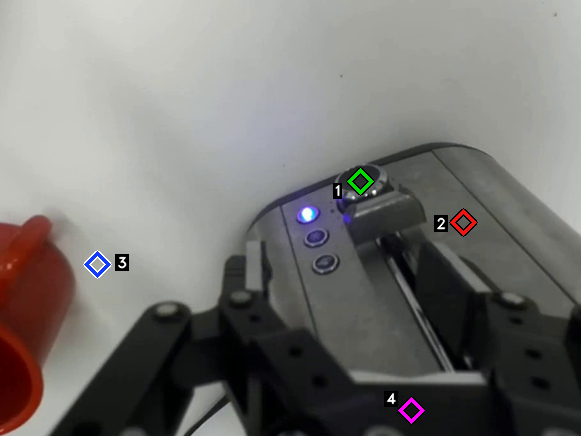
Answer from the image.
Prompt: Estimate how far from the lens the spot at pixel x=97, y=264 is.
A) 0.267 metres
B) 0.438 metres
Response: A) 0.267 metres

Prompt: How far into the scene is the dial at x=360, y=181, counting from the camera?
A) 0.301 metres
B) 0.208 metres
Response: B) 0.208 metres

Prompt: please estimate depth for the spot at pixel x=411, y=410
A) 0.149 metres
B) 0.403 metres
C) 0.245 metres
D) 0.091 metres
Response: D) 0.091 metres

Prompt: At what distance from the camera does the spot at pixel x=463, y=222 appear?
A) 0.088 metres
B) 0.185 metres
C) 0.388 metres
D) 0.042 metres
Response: B) 0.185 metres

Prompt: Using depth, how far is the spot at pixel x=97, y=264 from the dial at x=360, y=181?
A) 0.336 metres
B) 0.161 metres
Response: B) 0.161 metres

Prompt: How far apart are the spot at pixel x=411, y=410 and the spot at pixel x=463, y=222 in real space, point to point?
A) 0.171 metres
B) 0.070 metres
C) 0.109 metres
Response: C) 0.109 metres

